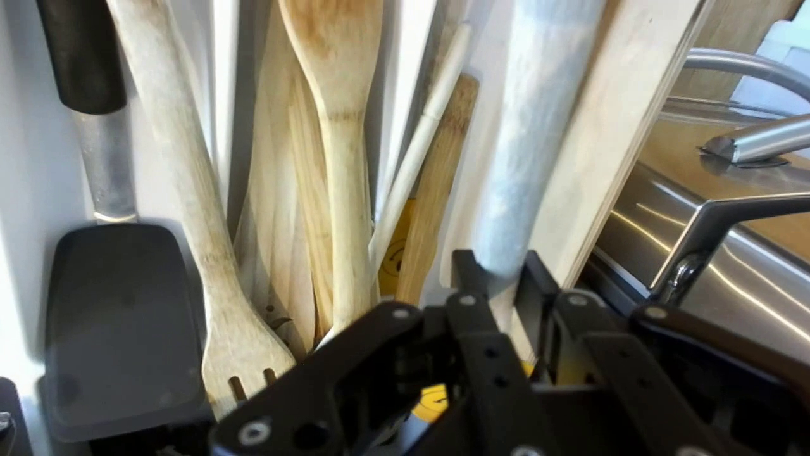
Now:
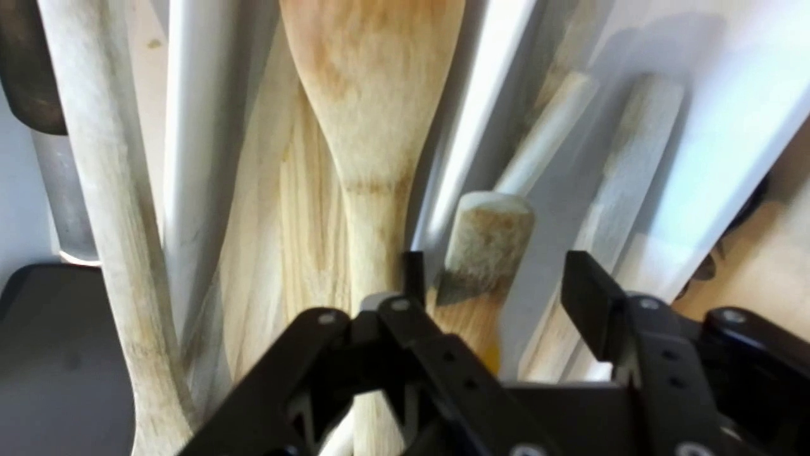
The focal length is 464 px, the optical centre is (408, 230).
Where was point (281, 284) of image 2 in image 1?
[297, 195]
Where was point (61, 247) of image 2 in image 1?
[96, 211]
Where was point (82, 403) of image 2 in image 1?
[147, 327]
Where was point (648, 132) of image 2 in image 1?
[505, 56]
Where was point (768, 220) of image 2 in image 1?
[575, 98]
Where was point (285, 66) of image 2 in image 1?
[280, 39]
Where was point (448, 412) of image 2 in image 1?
on the gripper
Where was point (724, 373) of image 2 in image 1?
on the gripper
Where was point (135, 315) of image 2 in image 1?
[207, 232]
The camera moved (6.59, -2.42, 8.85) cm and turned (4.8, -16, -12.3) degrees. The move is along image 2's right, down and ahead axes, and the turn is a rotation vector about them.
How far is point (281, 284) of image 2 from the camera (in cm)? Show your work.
Match in image 1: (297, 195)
Lens distortion: small
Corrected for the turn = (297, 195) rotated by (-4.8, 16, 12.3) degrees = (433, 226)
Shift in x = 433 − 281 = 152 px
Pixels from centre = 433 − 408 = 25 px
Depth = (focal length × move right − pixels from centre × move ahead) / shift = (464 × 6.59 − 25 × 8.85) / 152 = (3057.76 − 221.25) / 152 = 2836.51 / 152 = 18.7 cm
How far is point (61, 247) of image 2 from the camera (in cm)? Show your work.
Match in image 1: (96, 211)
Lens distortion: small
Corrected for the turn = (96, 211) rotated by (-4.8, 16, 12.3) degrees = (264, 205)
Shift in x = 264 − 61 = 203 px
Pixels from centre = 264 − 408 = -144 px
Depth = (focal length × move right − pixels from centre × move ahead) / shift = (464 × 6.59 − (-144) × 8.85) / 203 = (3057.76 − (-1274.4)) / 203 = 4332.16 / 203 = 21.3 cm
